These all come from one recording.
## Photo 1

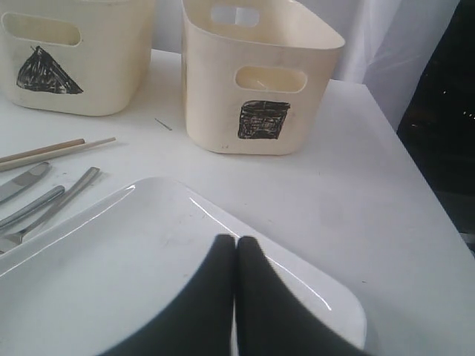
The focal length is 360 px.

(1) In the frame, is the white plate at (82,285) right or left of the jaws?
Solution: left
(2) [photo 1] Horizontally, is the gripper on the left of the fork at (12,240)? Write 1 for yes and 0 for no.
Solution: 0
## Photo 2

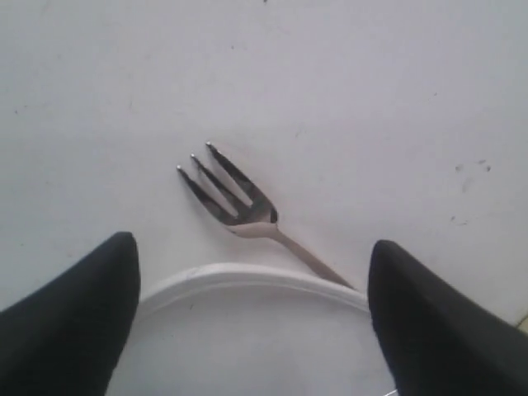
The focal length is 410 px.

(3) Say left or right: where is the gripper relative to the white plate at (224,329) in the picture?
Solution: right
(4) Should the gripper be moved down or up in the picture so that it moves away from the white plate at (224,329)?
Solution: up
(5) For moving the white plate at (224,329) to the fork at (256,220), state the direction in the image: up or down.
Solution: up
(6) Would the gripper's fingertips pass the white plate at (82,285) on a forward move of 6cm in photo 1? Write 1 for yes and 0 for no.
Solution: 0
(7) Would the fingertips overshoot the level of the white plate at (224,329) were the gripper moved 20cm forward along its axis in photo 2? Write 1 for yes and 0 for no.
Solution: 1
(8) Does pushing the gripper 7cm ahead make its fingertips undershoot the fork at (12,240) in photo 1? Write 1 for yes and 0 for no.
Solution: 1
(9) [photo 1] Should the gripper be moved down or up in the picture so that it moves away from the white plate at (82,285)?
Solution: up
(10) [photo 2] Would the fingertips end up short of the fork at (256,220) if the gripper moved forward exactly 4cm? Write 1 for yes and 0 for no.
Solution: 1
